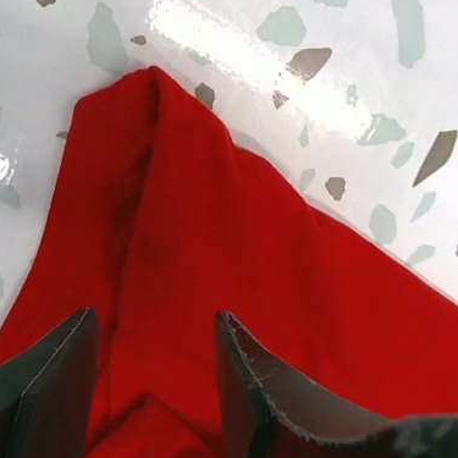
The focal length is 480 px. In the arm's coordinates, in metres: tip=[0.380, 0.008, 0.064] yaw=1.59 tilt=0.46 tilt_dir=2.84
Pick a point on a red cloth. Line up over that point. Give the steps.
Red cloth: at (175, 227)
Going straight down, the gripper lands at: (142, 259)
Gap right in the image: about 0.013 m
Gap up in the image: about 0.014 m
Image right, in the arm's axes = (cos(yaw), sin(yaw)) = (cos(1.59), sin(1.59)) = (-0.019, 1.000)
Image up, in the arm's axes = (-sin(yaw), cos(yaw)) = (-1.000, -0.019)
Move = gap right * image right + gap up * image up = 0.013 * (-0.019, 1.000) + 0.014 * (-1.000, -0.019) = (-0.014, 0.013) m
Goal = tip + move = (0.380, 0.008) + (-0.014, 0.013) = (0.366, 0.021) m
Distance to move = sqrt((-0.014)^2 + 0.013^2) = 0.019 m
Lined up before moving (within 0.02 m)? 0.019 < 0.02, so yes
